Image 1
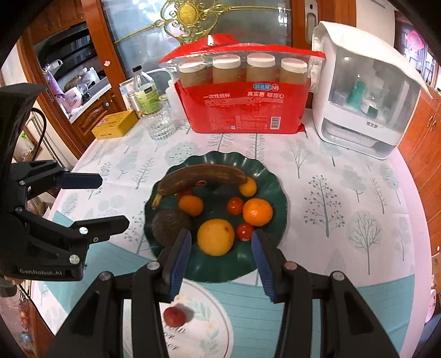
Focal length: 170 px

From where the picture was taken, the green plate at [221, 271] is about 21.9 cm away.
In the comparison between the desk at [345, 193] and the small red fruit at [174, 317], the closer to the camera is the small red fruit.
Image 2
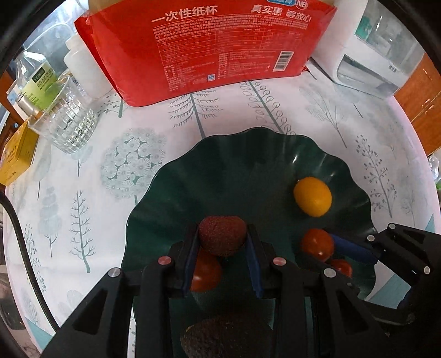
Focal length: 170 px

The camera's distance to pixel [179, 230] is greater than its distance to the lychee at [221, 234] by 3.1 cm.
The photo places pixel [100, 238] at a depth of 13.8 cm.
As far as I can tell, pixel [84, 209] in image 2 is 14.7 cm from the camera.
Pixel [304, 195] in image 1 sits 28.5 cm from the camera.
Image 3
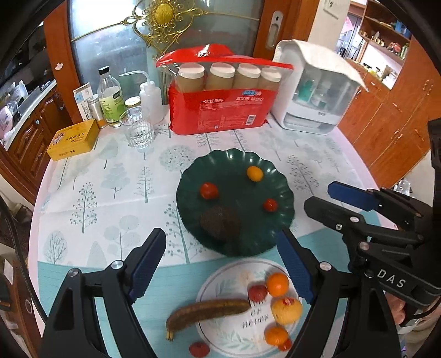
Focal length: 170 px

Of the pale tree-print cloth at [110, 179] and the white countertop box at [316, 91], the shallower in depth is the pale tree-print cloth.
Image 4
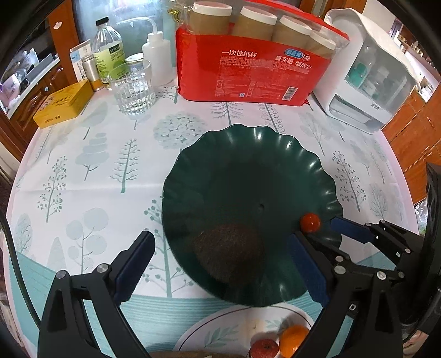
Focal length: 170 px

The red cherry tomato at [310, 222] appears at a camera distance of 18.8 cm.
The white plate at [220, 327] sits 14.8 cm from the camera.
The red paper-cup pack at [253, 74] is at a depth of 24.0 cm.
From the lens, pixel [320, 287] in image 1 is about 6.3 cm away.
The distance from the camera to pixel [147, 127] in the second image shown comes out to 17.7 cm.
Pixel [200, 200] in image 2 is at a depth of 14.1 cm.
